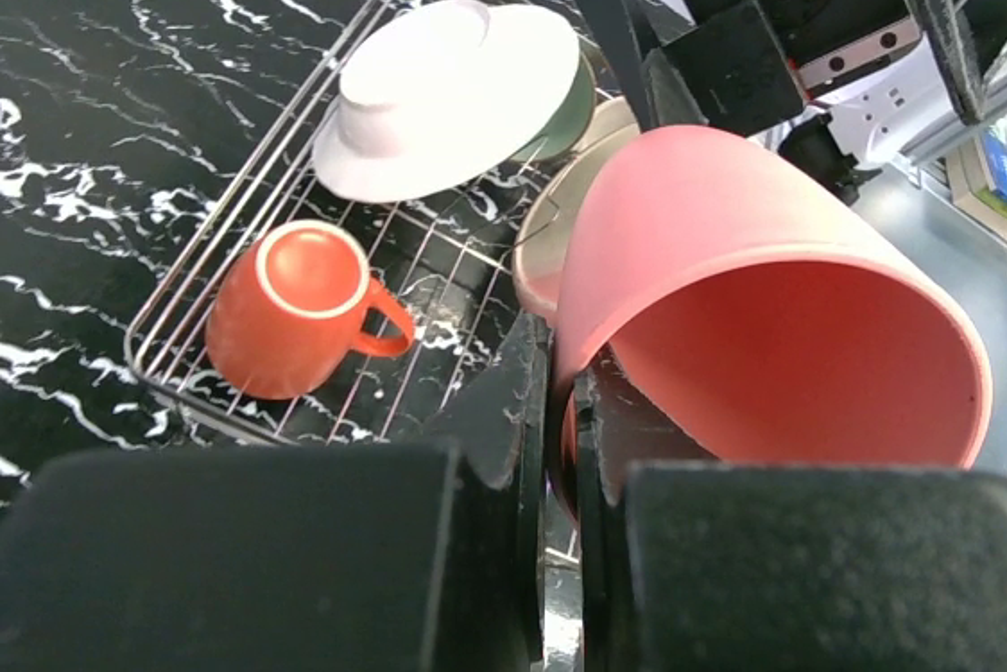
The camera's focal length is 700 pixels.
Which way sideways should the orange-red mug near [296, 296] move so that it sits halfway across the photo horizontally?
right
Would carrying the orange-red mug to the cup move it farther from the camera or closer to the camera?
closer
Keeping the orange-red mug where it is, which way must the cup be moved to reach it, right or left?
left
